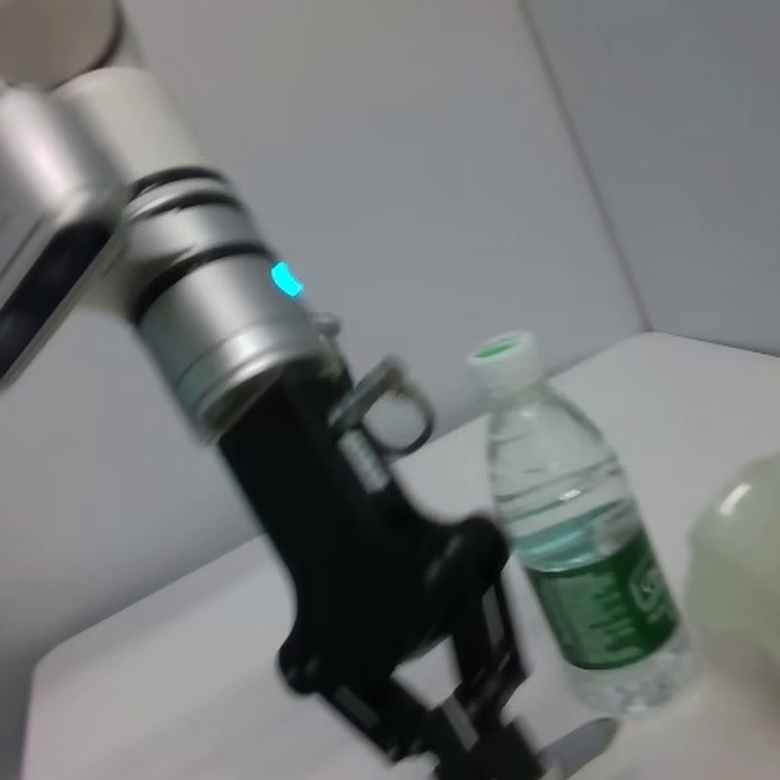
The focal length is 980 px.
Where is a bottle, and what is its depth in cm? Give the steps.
Location: (567, 515)
Endpoints: (489, 341), (656, 704)
Span in pixels = √((656 - 489)² + (704 - 341)²) = 400 px
Actual span ≈ 18.2 cm
Distance = focal length × actual span / span in pixels = 980 × 18.2 / 400 = 44.6 cm
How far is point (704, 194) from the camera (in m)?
0.735
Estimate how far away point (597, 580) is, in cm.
42.4
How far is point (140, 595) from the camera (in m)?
0.831
